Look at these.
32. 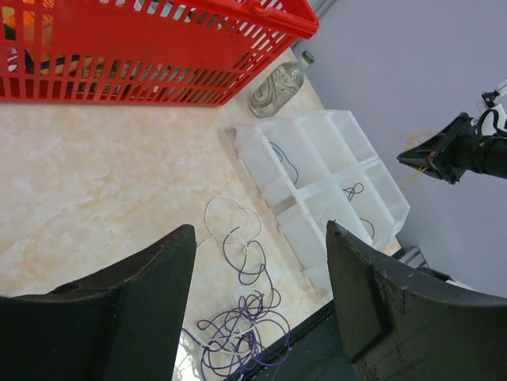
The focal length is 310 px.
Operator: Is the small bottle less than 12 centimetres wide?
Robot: Yes
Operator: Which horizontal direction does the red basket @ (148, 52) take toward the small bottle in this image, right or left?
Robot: Right
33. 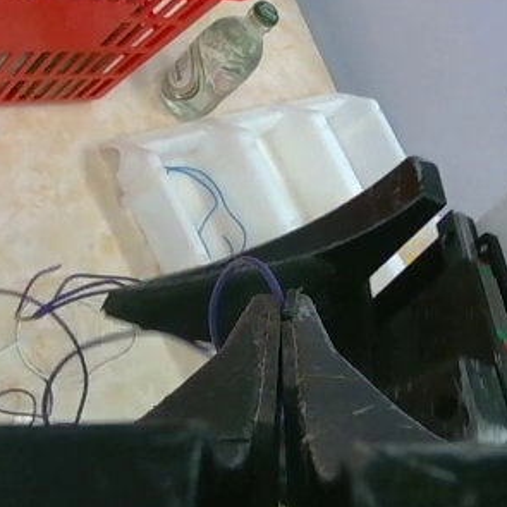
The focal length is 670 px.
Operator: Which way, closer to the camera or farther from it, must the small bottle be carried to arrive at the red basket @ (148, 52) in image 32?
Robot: Closer
